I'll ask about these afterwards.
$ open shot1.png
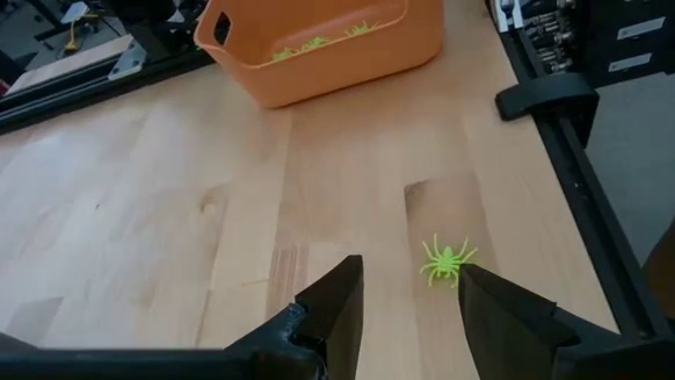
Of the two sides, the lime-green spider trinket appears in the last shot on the right.
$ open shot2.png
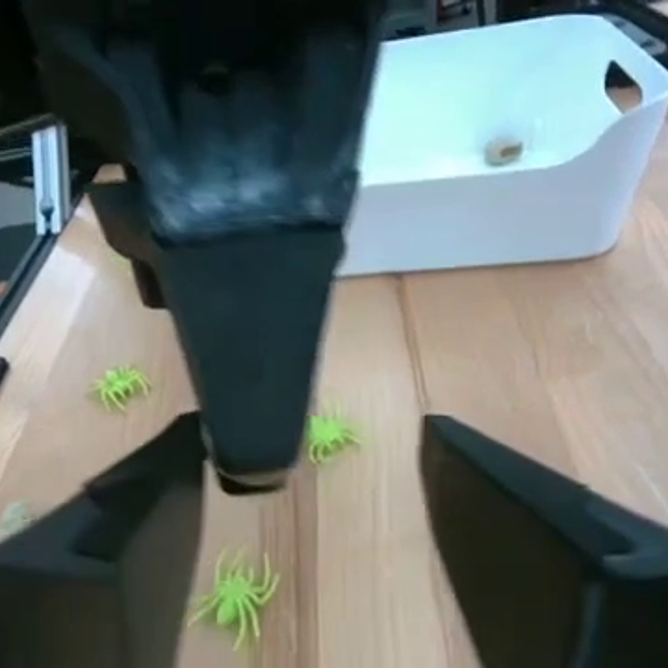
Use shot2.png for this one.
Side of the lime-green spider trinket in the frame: left.
